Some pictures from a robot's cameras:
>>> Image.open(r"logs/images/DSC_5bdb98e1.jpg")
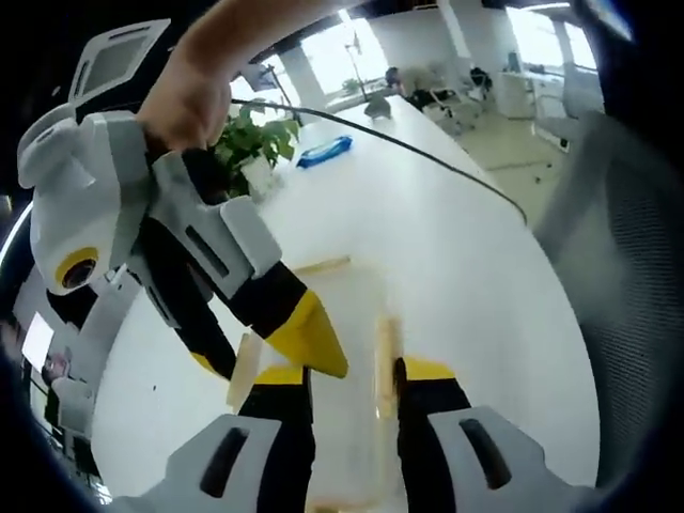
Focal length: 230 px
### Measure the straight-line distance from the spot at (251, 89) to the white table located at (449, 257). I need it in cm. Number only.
217

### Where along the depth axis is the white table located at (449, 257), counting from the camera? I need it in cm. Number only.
24

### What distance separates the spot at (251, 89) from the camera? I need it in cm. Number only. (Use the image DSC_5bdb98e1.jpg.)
147

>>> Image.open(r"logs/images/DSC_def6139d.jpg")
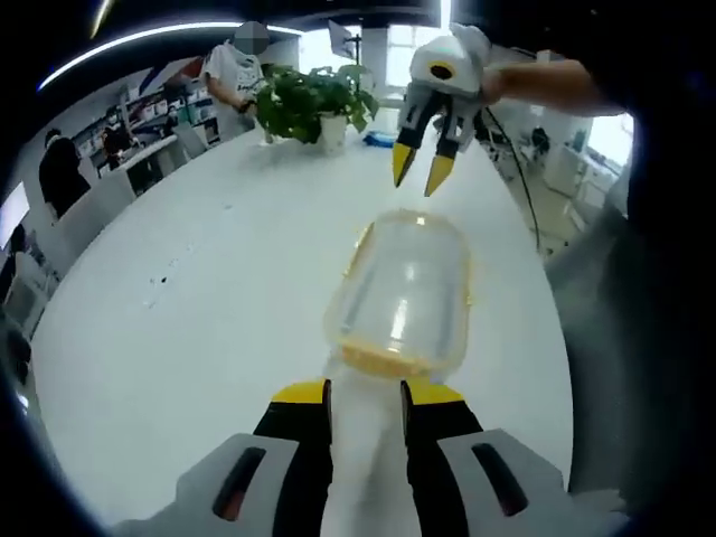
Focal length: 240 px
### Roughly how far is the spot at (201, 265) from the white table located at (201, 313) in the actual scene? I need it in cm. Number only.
10

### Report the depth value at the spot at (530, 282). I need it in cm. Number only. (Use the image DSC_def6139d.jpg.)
30

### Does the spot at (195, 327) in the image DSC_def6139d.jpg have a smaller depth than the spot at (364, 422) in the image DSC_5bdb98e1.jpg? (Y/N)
N

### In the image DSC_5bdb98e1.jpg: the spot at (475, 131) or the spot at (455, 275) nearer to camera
spot at (455, 275)

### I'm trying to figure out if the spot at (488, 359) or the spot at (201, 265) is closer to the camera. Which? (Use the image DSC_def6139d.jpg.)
spot at (488, 359)

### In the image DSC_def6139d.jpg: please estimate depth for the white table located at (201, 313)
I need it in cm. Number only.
25

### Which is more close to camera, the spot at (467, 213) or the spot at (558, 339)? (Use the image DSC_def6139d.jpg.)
spot at (558, 339)

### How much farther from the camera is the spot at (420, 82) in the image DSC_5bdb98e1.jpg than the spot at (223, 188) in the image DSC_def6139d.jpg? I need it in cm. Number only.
194

